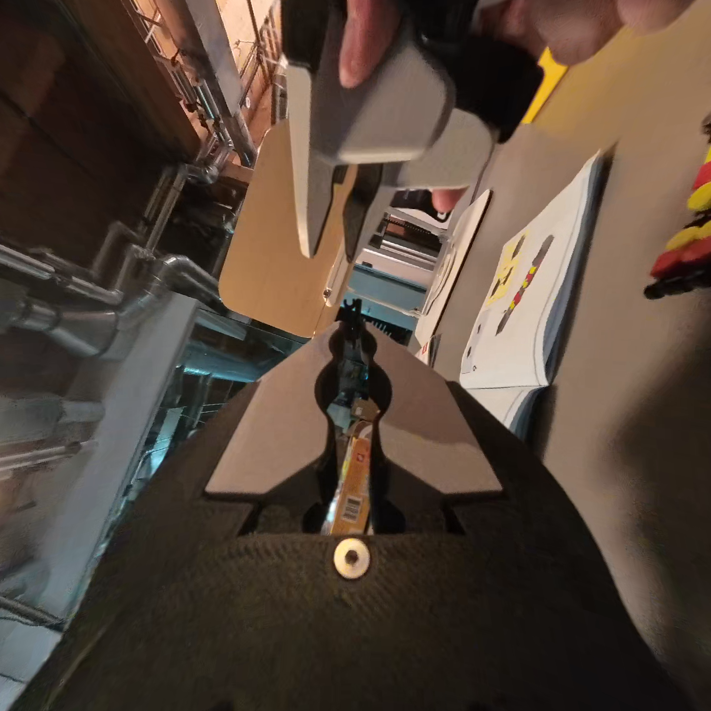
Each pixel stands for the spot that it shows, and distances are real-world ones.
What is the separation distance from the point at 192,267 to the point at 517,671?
3.331m

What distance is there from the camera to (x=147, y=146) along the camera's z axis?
110.44 inches

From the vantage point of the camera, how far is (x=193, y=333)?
12.711 ft

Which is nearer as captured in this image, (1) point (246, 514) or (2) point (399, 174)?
(1) point (246, 514)

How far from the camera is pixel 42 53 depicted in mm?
1773

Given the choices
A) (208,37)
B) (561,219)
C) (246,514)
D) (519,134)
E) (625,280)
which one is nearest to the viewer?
(246,514)

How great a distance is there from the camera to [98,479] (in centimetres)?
260.6

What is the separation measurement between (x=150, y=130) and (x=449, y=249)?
335.5 centimetres

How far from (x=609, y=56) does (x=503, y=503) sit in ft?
1.009

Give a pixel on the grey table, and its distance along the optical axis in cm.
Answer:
(634, 461), 9.3 cm

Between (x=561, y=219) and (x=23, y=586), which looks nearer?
(x=561, y=219)

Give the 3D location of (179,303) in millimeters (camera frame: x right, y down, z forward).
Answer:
(-1656, -489, 2805)

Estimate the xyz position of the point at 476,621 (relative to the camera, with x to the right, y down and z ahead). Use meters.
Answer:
(0.018, 0.039, 0.043)

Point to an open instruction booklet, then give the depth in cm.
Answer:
(538, 277), 17.9 cm

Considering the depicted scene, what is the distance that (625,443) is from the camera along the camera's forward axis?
0.098 meters

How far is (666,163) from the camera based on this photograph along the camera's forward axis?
0.122 meters

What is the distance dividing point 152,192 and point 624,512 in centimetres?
383.2

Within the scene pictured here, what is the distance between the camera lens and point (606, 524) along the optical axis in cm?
9.5

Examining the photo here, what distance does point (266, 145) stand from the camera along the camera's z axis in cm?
51.8
